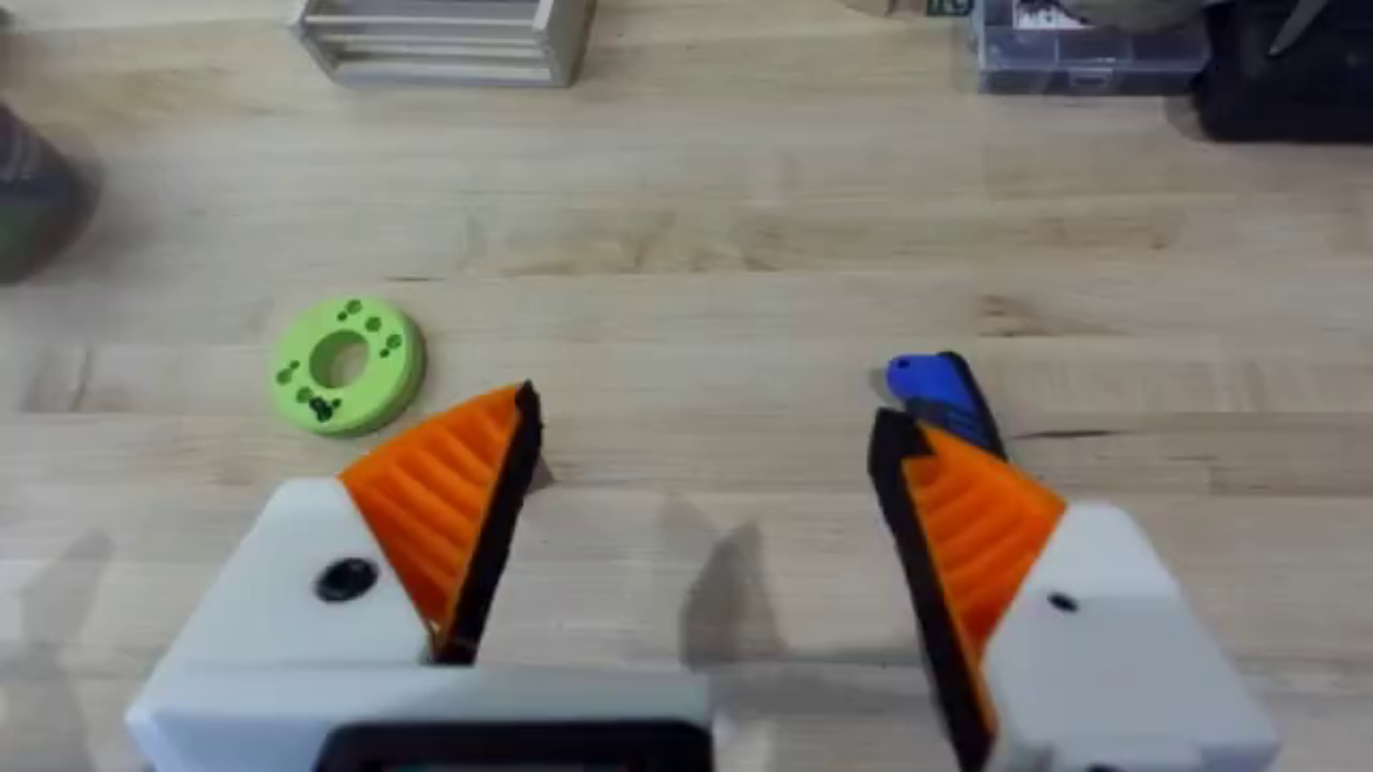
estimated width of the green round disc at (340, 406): 9.2 centimeters.
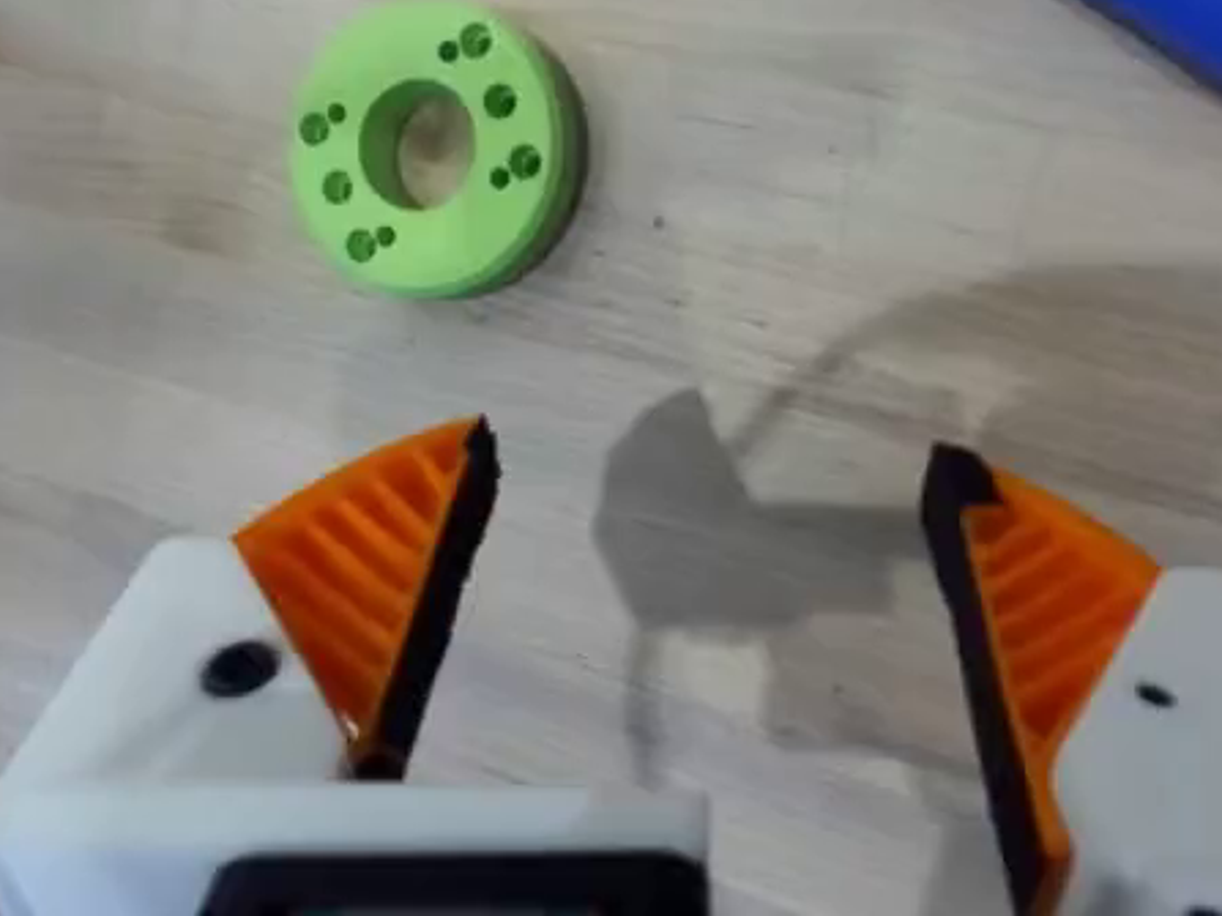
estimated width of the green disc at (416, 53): 8.9 centimeters.
